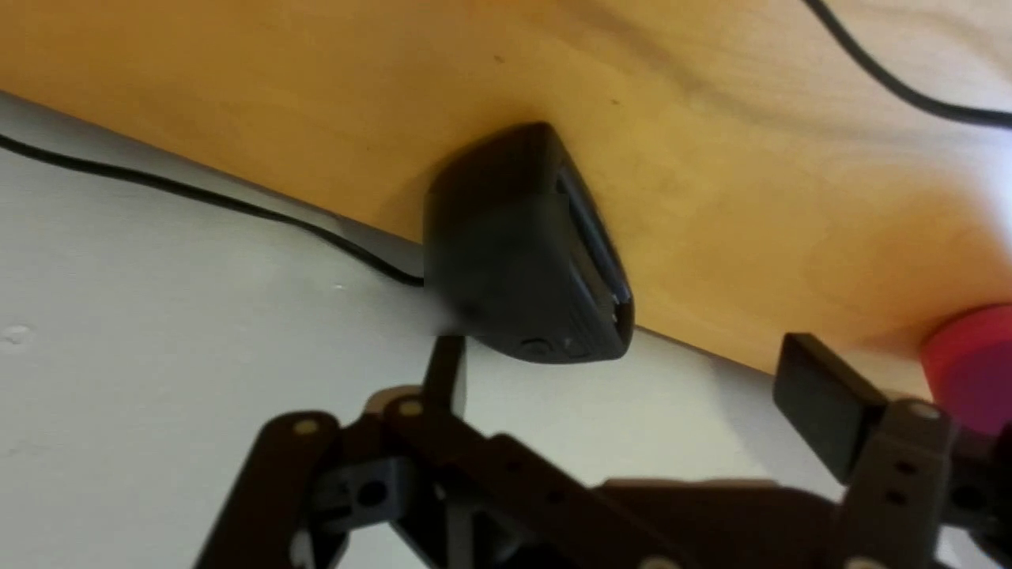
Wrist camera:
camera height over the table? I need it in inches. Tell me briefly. The camera is at 6.8 in.
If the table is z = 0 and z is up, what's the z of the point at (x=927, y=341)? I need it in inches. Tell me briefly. Its height is 0.0 in.
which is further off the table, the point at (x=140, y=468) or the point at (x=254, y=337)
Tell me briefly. It's the point at (x=140, y=468).
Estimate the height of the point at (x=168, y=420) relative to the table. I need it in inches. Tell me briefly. Its height is 3.4 in.
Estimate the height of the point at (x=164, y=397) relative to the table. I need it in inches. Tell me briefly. Its height is 3.2 in.
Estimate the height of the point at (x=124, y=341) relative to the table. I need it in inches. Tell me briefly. It's 2.6 in up.
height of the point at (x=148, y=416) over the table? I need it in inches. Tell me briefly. Its height is 3.4 in.
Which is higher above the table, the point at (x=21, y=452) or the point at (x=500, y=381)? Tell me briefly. It's the point at (x=21, y=452).
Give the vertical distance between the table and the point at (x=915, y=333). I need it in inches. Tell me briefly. Its height is 0.0 in.
